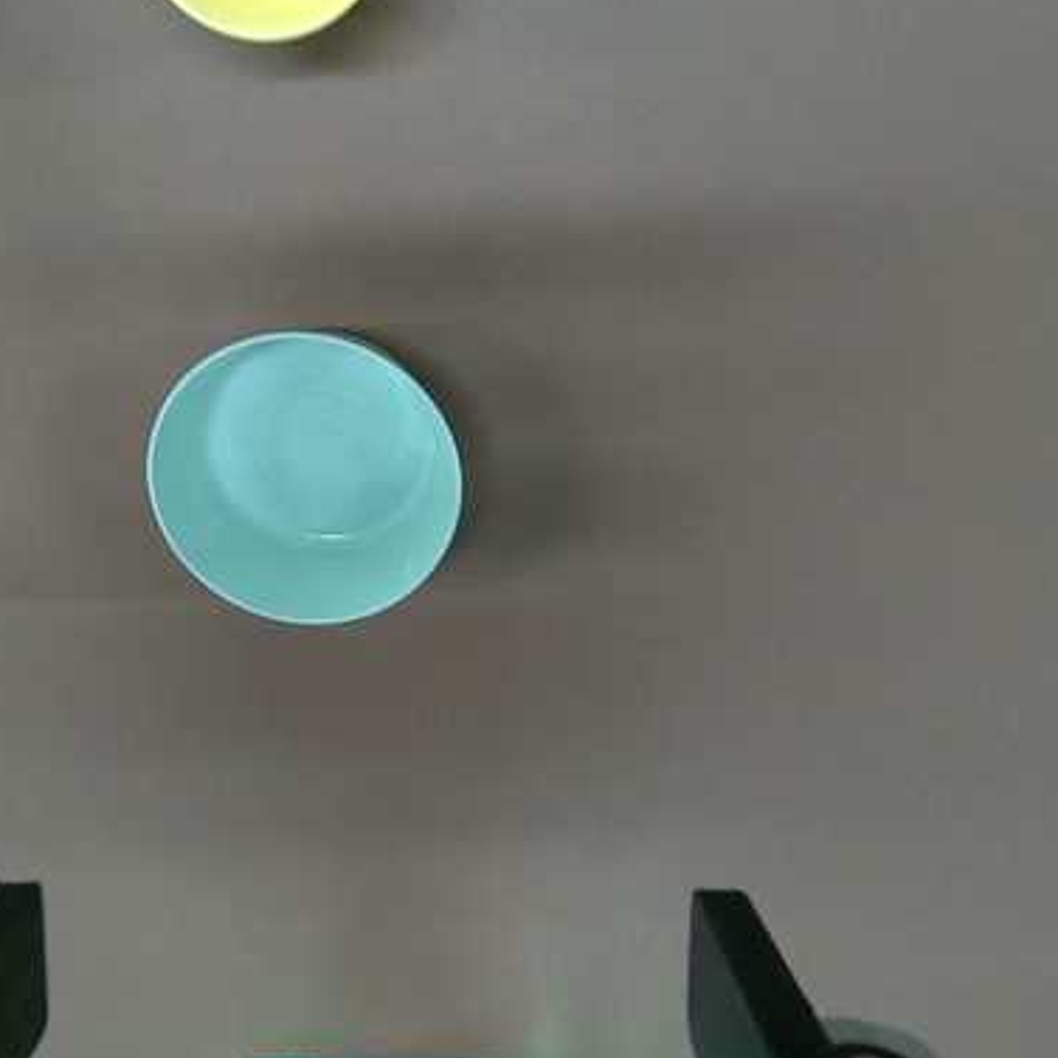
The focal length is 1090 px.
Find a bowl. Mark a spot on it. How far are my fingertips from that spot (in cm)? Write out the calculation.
Where the fingertips would meet: at (373, 905), depth ≈ 16.4 cm
Bowl: at (308, 476), depth ≈ 47.3 cm
Ahead = object depth - fingertip depth = 47.3 - 16.4 = 30.9 cm
Right of the fingertips ≈ -4.8 cm
Down from the fingertips ≈ -6.9 cm
Total distance = sqrt(ahead^2 + right^2 + down^2) = sqrt(30.9^2 + (-4.8)^2 + (-6.9)^2) = 32.0 cm
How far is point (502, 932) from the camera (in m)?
0.581
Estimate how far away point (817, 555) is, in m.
0.477
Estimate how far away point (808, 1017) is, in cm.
11.6
